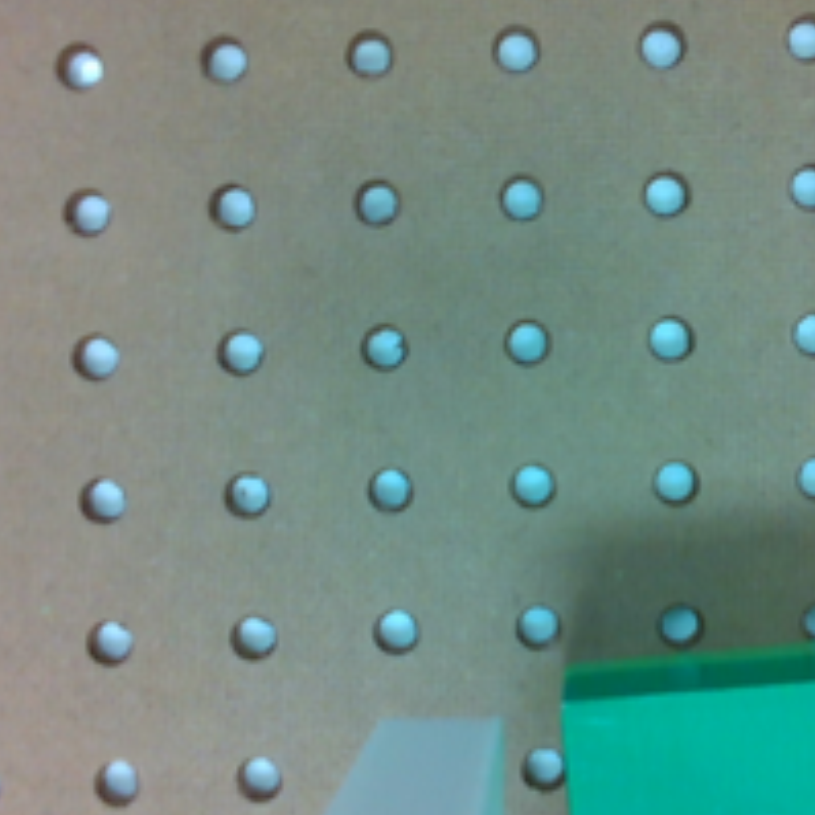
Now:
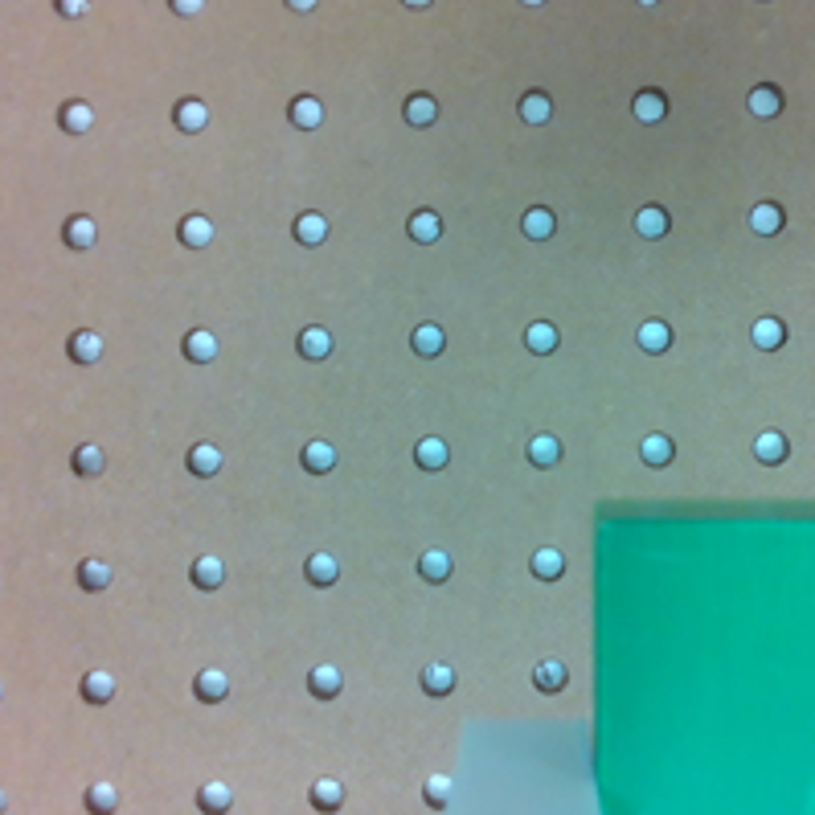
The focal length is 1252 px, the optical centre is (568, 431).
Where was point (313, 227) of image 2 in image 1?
[244, 351]
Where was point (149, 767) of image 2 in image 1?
out of view
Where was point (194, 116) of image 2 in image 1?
[93, 215]
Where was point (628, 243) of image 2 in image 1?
[641, 367]
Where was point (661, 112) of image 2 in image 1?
[680, 203]
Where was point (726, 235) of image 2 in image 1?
[765, 356]
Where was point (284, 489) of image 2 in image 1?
[211, 678]
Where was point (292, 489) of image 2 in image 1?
[222, 678]
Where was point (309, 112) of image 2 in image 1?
[237, 208]
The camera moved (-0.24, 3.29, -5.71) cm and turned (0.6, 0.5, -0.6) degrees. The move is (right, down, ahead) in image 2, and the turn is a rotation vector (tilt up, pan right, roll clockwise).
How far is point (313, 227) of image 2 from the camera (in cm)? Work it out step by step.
Same point in image 1: (244, 351)
Lens distortion: small
With the camera's turn undone = (244, 351) rotated by (-0.6, -0.5, 0.6) degrees = (233, 361)
Parallax in y = 361 - 227 = 134 px
Pixels from centre = 361 - 431 = -70 px
Depth = (focal length * move down - pixels from centre * move ahead) / parallax = (1252 * 3.29 - (-70) * (-5.71)) / 134 = (4119.08 - 399.7) / 134 = 3719.38 / 134 = 27.8 cm
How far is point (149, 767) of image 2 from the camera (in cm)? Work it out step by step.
Same point in image 1: out of view, so can't triangulate
Depth ~ 28.3 cm
